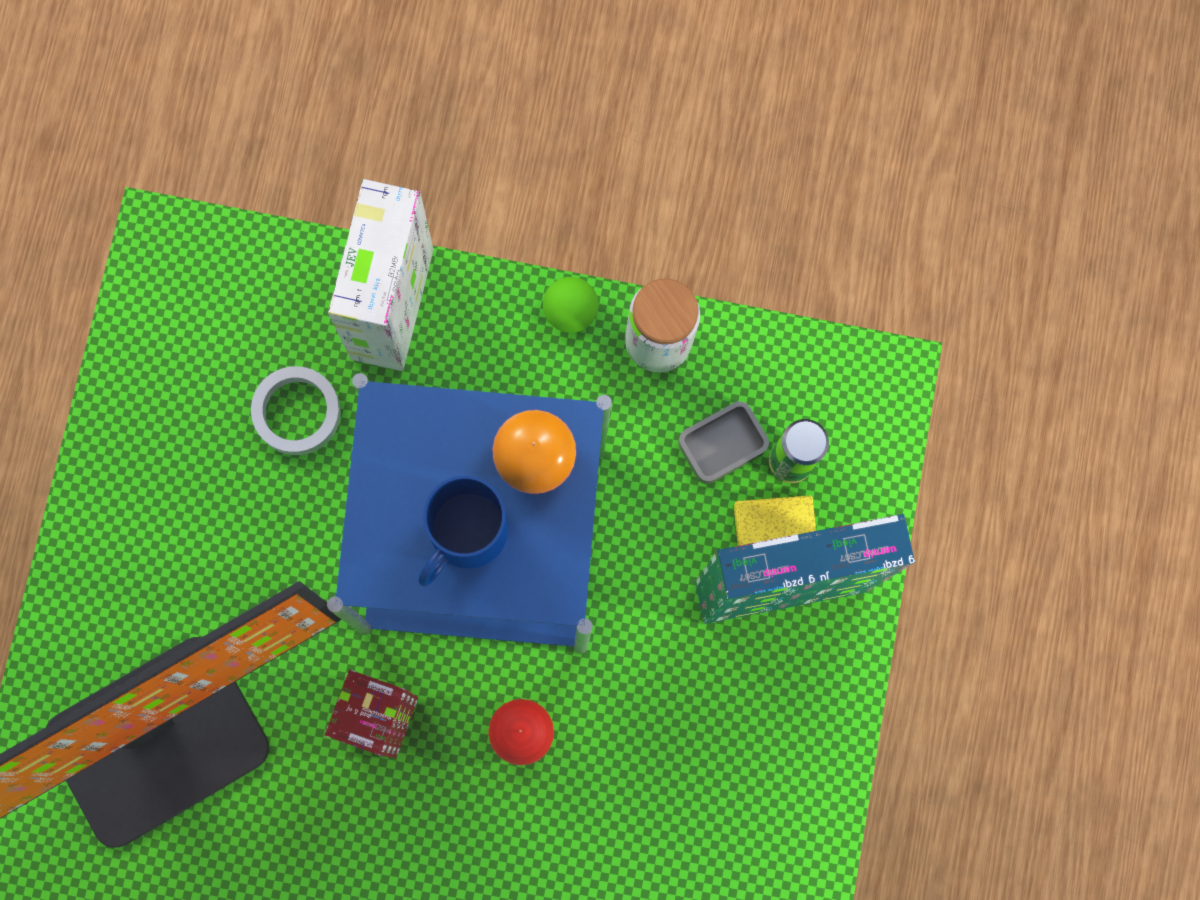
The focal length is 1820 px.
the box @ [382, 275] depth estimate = 2.0 m
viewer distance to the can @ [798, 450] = 2.0 m
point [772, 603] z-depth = 2.0 m
